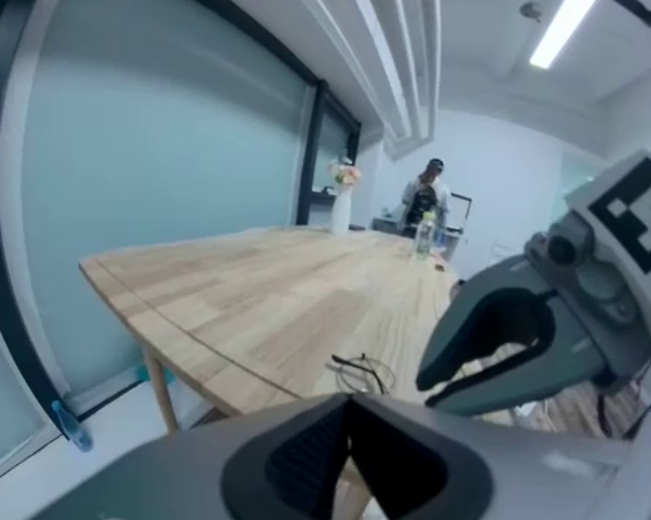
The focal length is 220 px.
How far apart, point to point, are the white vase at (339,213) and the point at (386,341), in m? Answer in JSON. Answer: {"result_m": 0.882}
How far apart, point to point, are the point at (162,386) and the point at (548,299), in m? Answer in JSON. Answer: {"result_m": 0.853}
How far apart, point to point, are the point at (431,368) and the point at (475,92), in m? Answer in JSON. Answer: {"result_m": 4.323}
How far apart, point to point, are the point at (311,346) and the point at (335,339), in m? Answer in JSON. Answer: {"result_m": 0.033}
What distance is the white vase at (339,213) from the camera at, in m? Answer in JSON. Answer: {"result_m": 1.079}
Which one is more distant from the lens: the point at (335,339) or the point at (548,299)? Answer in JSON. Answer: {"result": "point at (335,339)"}
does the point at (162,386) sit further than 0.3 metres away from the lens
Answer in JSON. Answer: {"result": true}
